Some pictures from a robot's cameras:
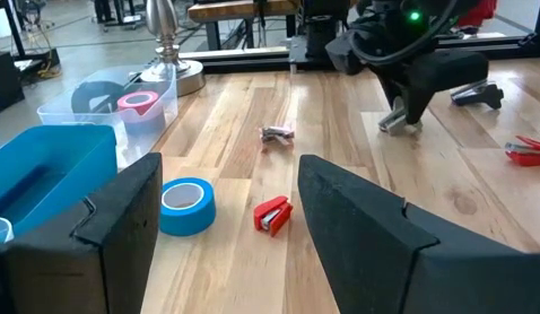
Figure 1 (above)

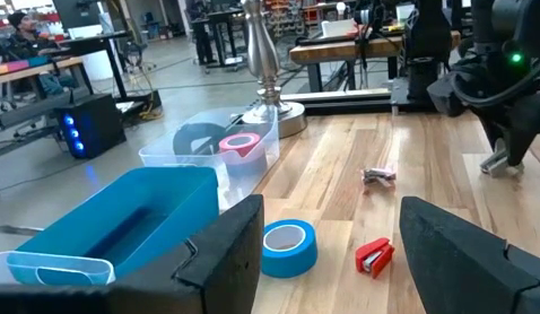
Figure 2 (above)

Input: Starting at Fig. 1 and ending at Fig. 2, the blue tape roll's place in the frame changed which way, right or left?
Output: Right
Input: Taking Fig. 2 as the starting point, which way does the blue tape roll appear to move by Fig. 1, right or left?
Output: Left
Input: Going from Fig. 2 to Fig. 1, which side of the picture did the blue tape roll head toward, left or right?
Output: Left
